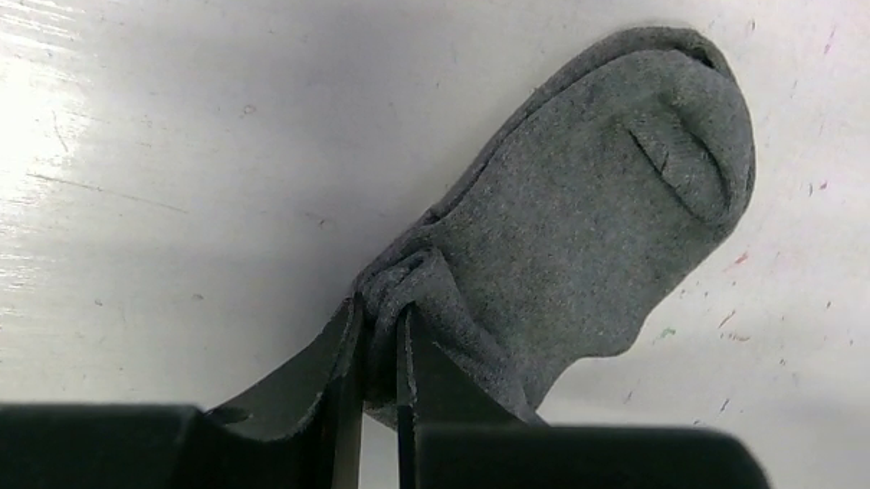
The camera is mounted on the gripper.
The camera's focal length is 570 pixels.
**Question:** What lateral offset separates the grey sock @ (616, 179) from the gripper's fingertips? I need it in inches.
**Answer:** 2.6in right.

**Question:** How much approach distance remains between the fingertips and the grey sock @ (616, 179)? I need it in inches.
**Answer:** 1.5in.

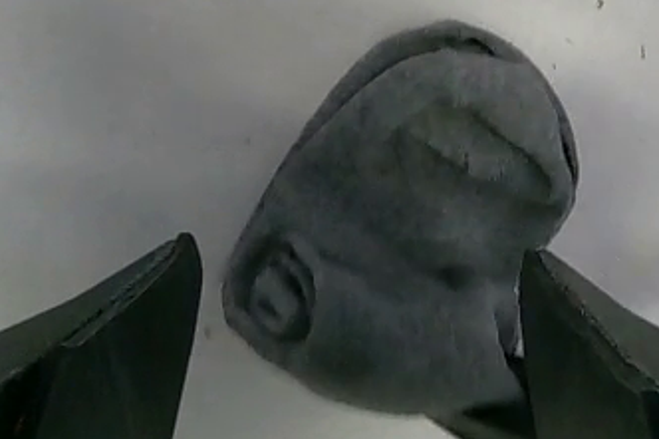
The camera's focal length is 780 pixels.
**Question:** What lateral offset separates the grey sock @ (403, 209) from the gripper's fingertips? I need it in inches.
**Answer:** 0.4in right.

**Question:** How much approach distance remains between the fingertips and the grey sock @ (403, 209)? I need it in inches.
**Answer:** 1.7in.

